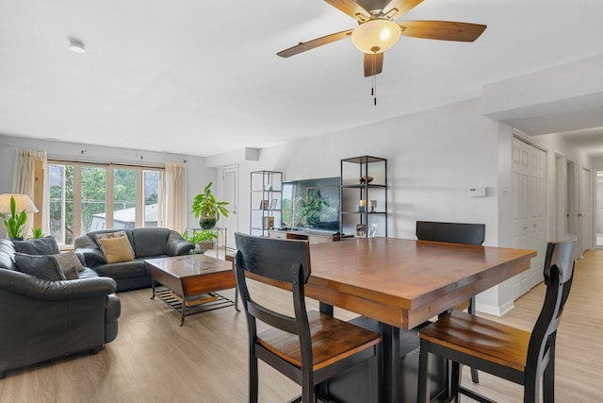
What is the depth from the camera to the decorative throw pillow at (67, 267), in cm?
318.8
